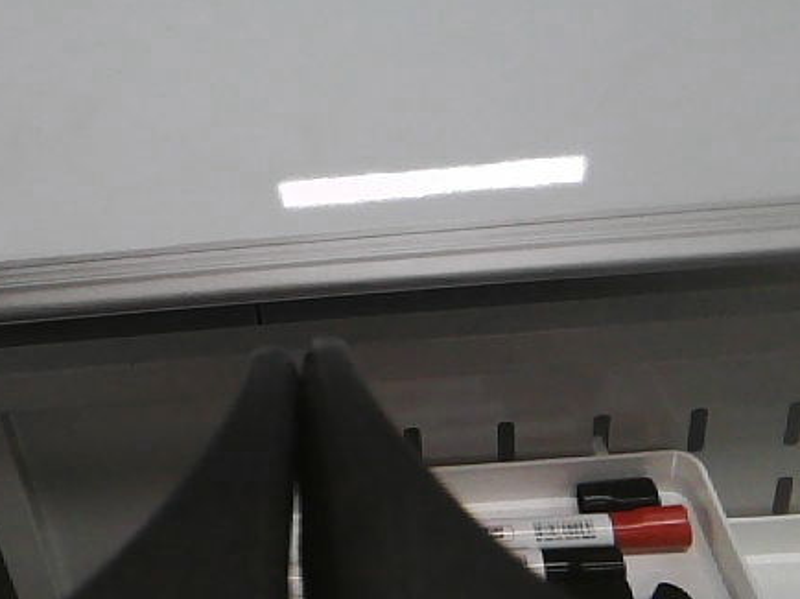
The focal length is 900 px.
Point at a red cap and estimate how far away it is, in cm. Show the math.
Position in the image: (653, 528)
Endpoints: (613, 532), (691, 527)
Apparent span = √((691 - 613)² + (532 - 527)²) = 78 px
True span ≈ 3.1 cm
Distance = focal length × true span / apparent span = 900 × 3.1 / 78 = 35.8 cm
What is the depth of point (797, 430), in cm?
38.2
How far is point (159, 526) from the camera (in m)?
0.074
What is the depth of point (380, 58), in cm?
31.3
